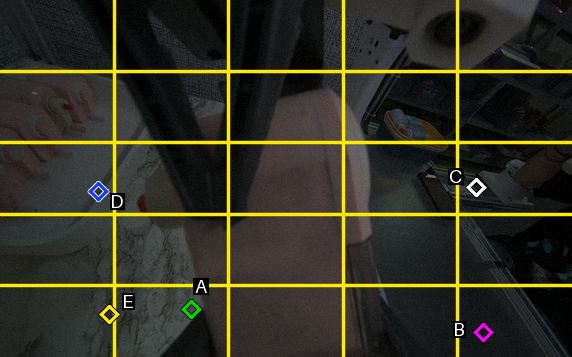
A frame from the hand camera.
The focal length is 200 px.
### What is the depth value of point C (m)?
0.731 m.

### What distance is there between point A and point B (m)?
0.586 m.

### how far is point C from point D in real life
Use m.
1.080 m.

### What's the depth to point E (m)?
0.264 m.

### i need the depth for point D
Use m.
0.348 m.

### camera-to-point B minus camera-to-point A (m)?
0.128 m.

